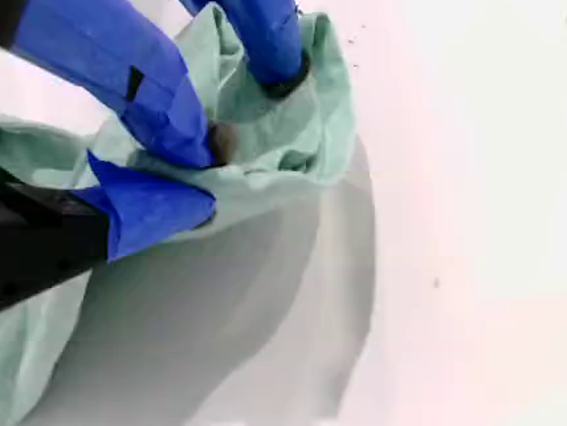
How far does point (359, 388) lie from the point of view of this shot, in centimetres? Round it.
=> 17 centimetres
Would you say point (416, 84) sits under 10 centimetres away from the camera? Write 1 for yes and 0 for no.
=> 0
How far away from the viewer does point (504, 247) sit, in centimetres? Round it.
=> 17 centimetres
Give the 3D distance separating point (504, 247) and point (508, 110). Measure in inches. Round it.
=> 2 inches
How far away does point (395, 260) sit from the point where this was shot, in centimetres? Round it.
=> 18 centimetres
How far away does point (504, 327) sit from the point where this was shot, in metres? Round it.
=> 0.16 metres
